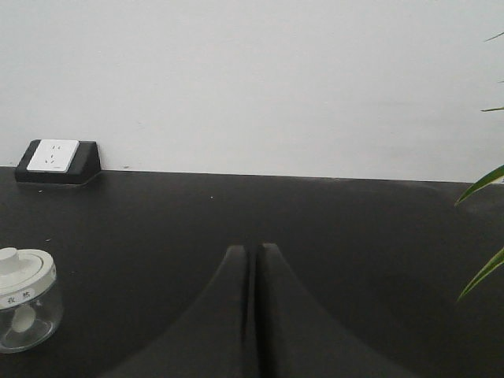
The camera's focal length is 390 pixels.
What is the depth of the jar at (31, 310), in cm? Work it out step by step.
Actual span ≈ 10.2 cm
Opposite edges: (31, 249), (31, 348)
Span in pixels = 348 - 249 = 99 px
Depth = focal length * actual span / span in pixels = 390 * 10.2 / 99 = 40.2 cm
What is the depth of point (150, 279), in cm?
52.5
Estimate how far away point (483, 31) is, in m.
0.74
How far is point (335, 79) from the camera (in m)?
0.79
